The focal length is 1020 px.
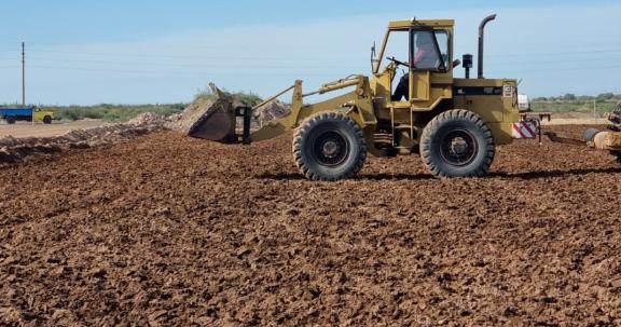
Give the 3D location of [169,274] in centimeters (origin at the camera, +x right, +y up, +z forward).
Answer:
(-132, -104, 957)

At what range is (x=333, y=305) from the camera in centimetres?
823

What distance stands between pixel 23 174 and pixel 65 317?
42.1ft

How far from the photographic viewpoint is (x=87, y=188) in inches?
671

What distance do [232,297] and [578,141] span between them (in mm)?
10908

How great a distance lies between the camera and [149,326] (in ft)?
25.6

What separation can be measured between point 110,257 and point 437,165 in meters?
7.76

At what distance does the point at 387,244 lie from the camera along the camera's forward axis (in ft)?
35.5

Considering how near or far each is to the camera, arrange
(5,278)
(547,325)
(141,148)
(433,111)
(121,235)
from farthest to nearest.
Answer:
(141,148) > (433,111) > (121,235) > (5,278) > (547,325)

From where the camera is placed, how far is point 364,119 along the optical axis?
17.4m

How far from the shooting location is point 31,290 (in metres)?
8.98

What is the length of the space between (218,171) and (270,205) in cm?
628

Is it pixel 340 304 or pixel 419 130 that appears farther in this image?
pixel 419 130

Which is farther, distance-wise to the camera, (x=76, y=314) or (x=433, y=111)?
(x=433, y=111)

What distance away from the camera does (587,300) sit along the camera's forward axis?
26.6 feet

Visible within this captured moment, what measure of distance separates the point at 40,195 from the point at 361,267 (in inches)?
310

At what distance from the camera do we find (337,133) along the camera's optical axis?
17.0 m

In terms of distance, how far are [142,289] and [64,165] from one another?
1476 centimetres

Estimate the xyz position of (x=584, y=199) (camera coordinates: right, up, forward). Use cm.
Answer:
(384, -50, 1432)

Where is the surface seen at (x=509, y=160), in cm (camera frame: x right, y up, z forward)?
(436, 7, 2242)

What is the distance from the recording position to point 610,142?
1717cm

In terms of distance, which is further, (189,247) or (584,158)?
(584,158)

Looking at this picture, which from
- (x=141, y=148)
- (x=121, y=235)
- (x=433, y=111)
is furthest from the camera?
(x=141, y=148)
